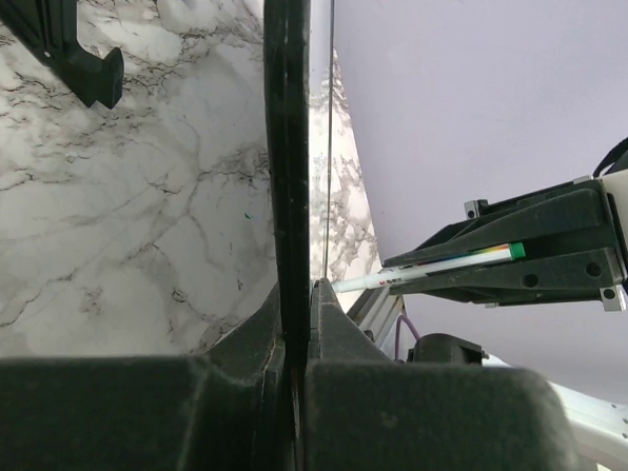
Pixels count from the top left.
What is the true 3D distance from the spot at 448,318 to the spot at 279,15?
Roughly 0.765 m.
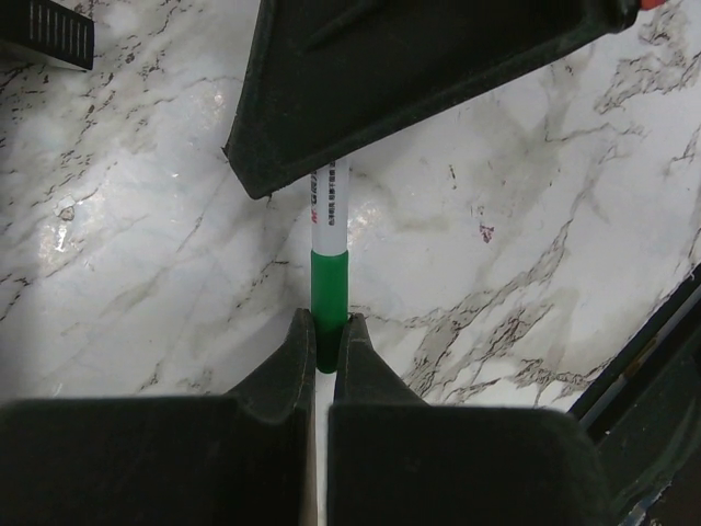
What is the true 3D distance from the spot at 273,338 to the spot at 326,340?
Roughly 0.051 m.
